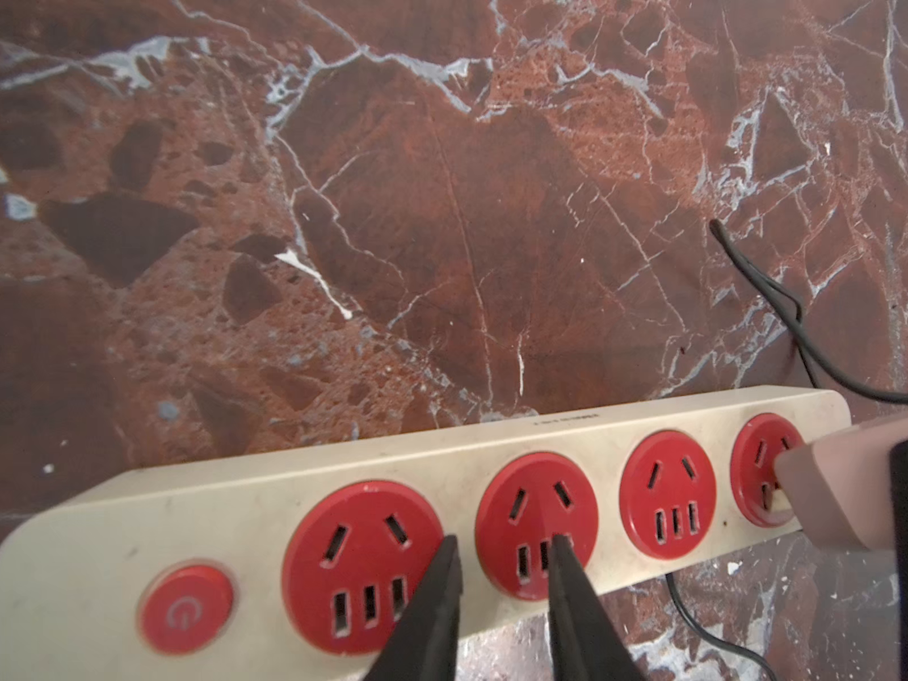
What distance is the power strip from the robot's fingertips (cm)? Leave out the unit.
7.0

